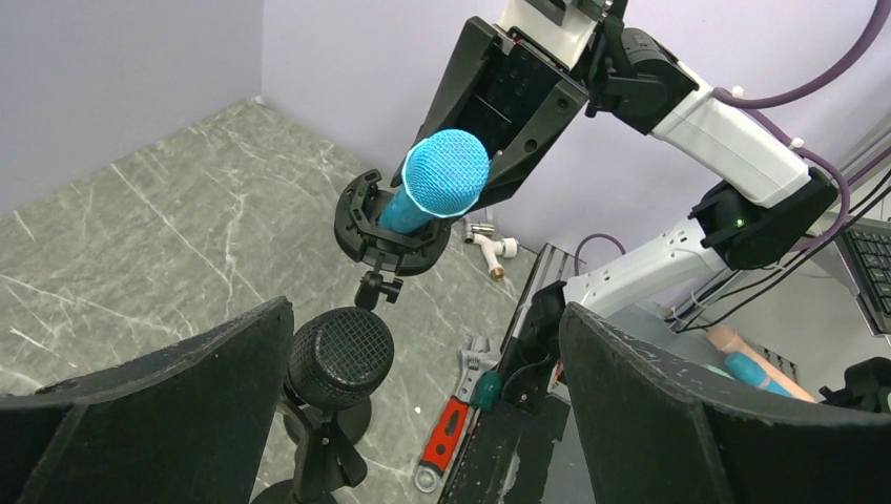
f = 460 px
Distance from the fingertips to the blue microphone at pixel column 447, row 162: 12.2 cm.
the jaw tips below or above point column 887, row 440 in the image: Above.
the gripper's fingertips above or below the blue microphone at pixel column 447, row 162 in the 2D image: Below.
